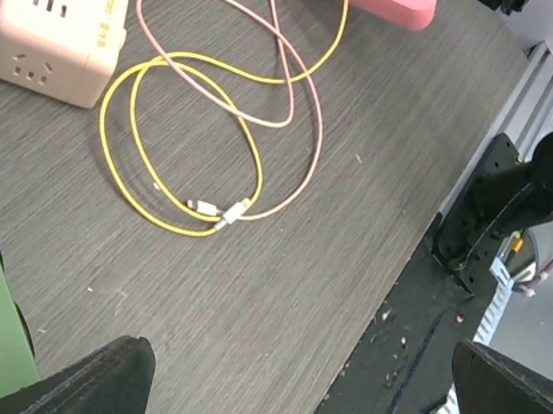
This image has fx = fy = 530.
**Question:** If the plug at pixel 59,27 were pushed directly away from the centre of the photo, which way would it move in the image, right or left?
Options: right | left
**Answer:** left

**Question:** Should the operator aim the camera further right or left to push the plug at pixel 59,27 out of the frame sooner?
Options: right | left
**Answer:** right

